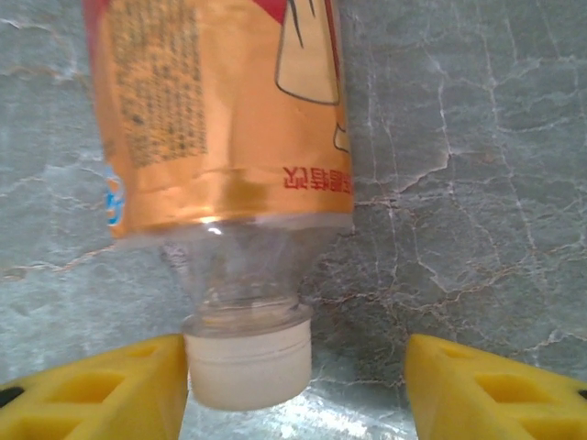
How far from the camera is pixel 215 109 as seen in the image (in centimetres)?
6.2

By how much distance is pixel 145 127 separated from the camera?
0.065 metres

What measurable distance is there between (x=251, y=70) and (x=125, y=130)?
0.086 feet

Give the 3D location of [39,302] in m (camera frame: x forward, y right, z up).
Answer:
(0.137, -0.099, -0.033)

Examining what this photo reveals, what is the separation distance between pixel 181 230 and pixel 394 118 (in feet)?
0.248

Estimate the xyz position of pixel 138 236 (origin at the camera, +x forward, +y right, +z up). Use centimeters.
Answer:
(7.3, -3.2, -0.4)

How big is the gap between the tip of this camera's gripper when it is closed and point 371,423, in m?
0.040

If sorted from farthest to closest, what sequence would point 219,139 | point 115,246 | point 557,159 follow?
point 115,246
point 557,159
point 219,139

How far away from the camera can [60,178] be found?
0.136 m

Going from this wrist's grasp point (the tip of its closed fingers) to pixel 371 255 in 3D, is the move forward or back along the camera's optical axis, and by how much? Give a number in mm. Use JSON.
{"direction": "forward", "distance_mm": 18}

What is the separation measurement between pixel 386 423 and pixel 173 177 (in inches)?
3.83

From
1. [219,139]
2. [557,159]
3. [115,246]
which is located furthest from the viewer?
[115,246]

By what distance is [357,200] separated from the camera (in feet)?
0.369

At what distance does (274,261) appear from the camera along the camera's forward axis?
0.248 ft

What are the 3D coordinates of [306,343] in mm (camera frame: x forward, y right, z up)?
(83, 2, -29)

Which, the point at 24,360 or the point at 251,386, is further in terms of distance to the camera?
the point at 24,360

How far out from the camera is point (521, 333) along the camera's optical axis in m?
0.102

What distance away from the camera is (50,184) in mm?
137

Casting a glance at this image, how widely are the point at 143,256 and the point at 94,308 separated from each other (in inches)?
1.13

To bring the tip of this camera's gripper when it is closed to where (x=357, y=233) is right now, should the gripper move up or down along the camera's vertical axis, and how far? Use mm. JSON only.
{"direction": "up", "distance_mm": 30}

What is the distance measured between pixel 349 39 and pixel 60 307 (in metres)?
0.142

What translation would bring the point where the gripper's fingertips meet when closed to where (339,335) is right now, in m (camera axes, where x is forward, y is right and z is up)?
(0.019, 0.013, -0.002)

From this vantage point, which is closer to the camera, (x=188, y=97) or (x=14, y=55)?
(x=188, y=97)

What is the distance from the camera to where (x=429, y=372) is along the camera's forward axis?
0.257ft

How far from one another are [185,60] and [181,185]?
0.022 metres

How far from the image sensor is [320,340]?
0.374ft
